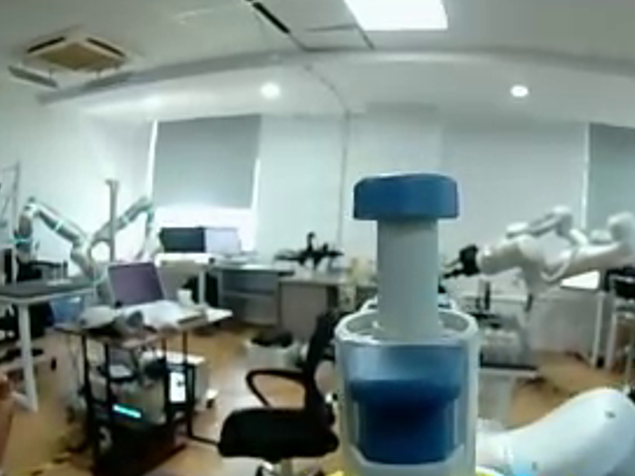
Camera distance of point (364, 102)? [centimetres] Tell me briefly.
In this image, the depth of point (364, 102) is roughly 498.7 centimetres.
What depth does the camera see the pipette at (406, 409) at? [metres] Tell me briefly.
The pipette at (406, 409) appears at a camera distance of 0.072 metres.
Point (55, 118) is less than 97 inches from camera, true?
no
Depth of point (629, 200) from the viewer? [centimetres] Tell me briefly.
From where the picture was taken, point (629, 200) is about 443.8 centimetres away.
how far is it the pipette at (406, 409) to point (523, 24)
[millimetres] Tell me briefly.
Taking depth into account, the pipette at (406, 409) and point (523, 24) are 3422 millimetres apart.
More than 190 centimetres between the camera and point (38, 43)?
yes
